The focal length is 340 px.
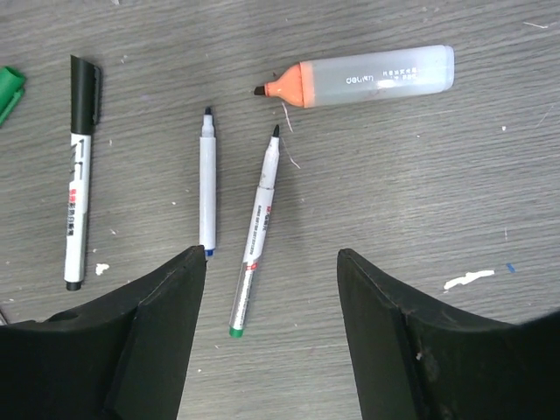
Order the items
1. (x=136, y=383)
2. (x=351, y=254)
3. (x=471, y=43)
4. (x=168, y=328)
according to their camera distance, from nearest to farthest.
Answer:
(x=136, y=383) < (x=168, y=328) < (x=351, y=254) < (x=471, y=43)

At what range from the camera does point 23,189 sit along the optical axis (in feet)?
0.698

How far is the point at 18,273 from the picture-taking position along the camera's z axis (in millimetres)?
227

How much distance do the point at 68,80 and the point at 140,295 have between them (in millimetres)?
167

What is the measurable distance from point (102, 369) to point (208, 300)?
0.545 ft

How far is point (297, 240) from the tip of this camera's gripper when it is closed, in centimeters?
6.6

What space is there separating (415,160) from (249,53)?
11.2 centimetres

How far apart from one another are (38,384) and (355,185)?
179 mm

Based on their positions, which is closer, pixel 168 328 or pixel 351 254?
pixel 168 328

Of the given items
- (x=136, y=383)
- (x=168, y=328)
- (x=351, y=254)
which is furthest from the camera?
(x=351, y=254)

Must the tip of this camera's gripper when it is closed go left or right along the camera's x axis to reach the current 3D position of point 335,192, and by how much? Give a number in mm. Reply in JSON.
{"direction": "right", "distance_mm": 38}

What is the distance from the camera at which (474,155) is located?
0.645 feet

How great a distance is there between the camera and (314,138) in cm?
19.8

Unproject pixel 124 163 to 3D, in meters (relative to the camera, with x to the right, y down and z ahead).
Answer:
(-0.091, -0.031, 0.206)

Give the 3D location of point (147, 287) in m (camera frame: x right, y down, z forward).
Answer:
(-0.036, 0.021, 0.097)

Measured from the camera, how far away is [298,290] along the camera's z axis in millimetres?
221

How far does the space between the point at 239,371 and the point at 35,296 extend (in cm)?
14.8

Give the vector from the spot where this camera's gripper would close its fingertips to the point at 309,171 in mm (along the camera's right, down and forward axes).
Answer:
(22, -43, 53)

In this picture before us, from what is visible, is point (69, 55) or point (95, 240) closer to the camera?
point (69, 55)

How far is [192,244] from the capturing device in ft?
0.711

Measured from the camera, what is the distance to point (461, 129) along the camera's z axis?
0.635 ft

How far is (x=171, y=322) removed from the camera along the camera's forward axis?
0.334 feet

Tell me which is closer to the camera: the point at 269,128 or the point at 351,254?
the point at 351,254

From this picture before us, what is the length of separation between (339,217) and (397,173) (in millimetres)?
43

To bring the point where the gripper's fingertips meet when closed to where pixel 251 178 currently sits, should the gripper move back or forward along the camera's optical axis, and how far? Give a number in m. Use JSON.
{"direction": "forward", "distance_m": 0.056}

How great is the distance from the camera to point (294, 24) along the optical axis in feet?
0.603

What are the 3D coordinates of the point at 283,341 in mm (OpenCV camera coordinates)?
(6, 86, 231)
